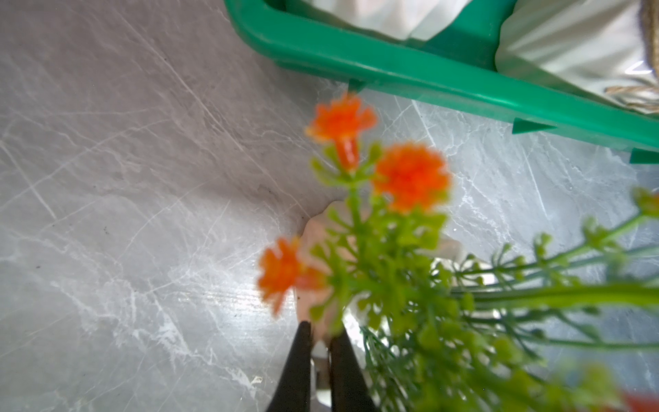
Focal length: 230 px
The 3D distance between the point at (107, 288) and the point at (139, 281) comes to 1.7 centimeters.
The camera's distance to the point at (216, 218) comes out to 14.5 centimeters.
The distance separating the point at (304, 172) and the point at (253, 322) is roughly 10.3 centimeters.
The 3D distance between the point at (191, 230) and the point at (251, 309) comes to 6.4 centimeters.
